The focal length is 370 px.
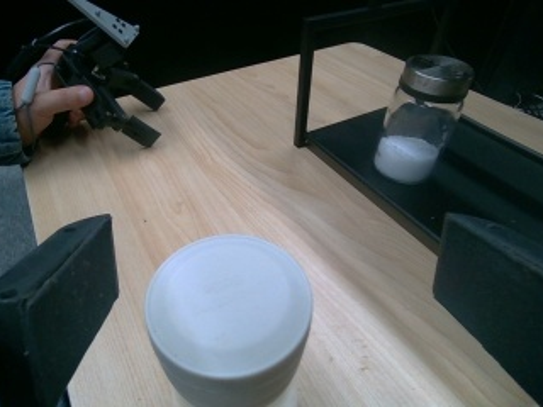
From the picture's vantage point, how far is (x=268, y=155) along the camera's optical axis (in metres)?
0.418

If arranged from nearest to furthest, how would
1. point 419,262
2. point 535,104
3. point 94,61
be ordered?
point 419,262, point 94,61, point 535,104

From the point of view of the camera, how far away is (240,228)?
0.328 meters

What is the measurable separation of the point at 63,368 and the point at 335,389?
0.654ft

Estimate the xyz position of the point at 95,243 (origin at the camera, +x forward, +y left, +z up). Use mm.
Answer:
(80, 39, -9)

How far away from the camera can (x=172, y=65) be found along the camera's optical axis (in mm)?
1008

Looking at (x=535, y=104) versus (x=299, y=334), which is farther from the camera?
(x=535, y=104)

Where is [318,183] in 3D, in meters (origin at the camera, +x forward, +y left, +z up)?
(0.382, -0.046, 0.020)

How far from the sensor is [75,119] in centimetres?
41.4

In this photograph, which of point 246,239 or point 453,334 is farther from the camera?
point 453,334

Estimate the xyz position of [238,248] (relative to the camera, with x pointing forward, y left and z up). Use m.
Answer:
(0.131, 0.012, -0.016)

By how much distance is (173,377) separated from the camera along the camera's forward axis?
10.9cm

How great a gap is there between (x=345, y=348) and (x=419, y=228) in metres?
0.127

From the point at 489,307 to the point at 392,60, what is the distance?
645 mm

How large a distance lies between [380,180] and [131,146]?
0.905ft

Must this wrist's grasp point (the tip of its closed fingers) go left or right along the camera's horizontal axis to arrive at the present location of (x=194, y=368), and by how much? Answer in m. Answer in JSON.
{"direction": "left", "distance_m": 0.020}

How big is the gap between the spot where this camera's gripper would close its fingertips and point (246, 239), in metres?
0.024

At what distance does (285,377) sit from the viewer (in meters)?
0.117

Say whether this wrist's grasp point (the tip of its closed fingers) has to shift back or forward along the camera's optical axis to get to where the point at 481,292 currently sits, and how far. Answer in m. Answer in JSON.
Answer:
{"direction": "back", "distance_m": 0.029}

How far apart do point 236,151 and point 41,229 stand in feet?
0.700

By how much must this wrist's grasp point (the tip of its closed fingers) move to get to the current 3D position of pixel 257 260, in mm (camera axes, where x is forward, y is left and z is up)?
(15, 4, -13)

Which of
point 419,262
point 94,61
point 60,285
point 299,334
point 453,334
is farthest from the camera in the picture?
point 94,61

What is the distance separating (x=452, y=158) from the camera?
15.92 inches

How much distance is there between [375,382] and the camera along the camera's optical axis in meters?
0.235

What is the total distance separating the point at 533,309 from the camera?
0.071 metres

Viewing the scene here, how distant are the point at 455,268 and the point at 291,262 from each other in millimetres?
52

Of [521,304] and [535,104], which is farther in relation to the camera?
[535,104]
